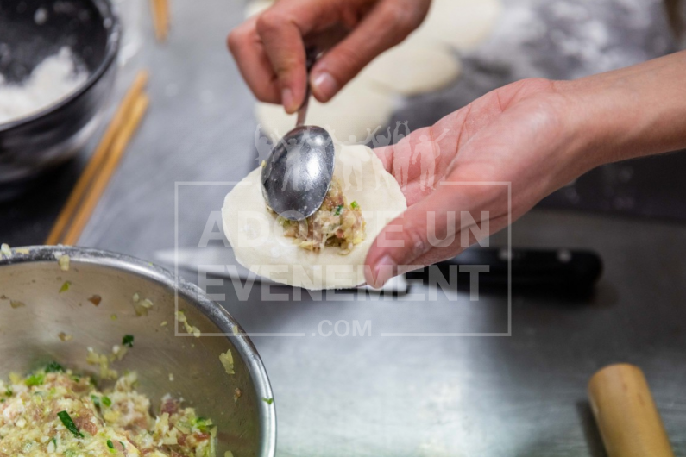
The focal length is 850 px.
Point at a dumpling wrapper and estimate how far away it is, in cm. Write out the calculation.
Pixel: (294, 259)
Opposite edges: (236, 253), (401, 193)
Apparent size = sqrt((401 - 236)^2 + (253 - 193)^2) = 176 px
Actual size: about 9.1 cm
Distance from the camera = focal length * actual size / apparent size = 850 * 9.1 / 176 = 43.9 cm
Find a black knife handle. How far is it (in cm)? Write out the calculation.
Pixel: (526, 268)
Opposite edges: (407, 273), (601, 268)
Apparent size = sqrt((601 - 407)^2 + (273 - 268)^2) = 194 px
Actual size: about 11.8 cm
Distance from the camera = focal length * actual size / apparent size = 850 * 11.8 / 194 = 51.7 cm
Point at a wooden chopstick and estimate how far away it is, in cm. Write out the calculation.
Pixel: (97, 159)
Opposite edges: (50, 243), (145, 71)
Apparent size = sqrt((145 - 50)^2 + (243 - 71)^2) = 196 px
Actual size: about 13.5 cm
Distance from the camera = focal length * actual size / apparent size = 850 * 13.5 / 196 = 58.5 cm
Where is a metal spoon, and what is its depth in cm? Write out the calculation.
Pixel: (299, 165)
Opposite edges: (289, 219), (315, 52)
Apparent size = sqrt((315 - 289)^2 + (219 - 52)^2) = 169 px
Actual size: about 8.5 cm
Distance from the camera = focal length * actual size / apparent size = 850 * 8.5 / 169 = 42.8 cm
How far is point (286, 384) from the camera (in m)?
0.49
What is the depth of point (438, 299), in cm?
53.4
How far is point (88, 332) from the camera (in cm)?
42.9
